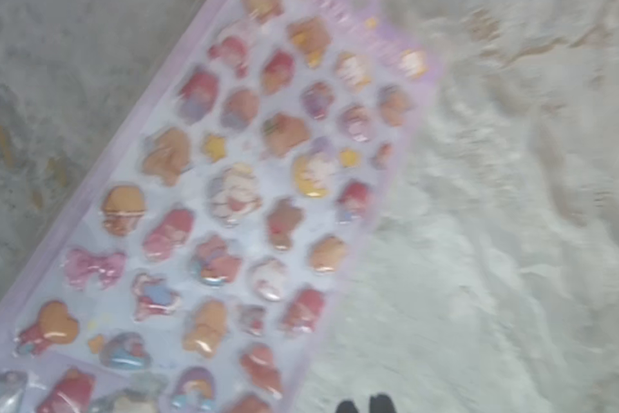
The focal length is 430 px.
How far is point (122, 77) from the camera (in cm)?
14.5
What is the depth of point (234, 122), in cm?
16.0
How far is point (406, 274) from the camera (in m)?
0.18
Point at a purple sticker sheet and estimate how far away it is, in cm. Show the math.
Position in the image: (125, 381)
Endpoints: (92, 169), (324, 328)
Size in the image = sqrt((324 - 92)**2 + (328 - 169)**2) = 281 px
Physical size ~ 9.6 cm
Depth = focal length * physical size / size in the image = 430 * 9.6 / 281 = 14.7 cm
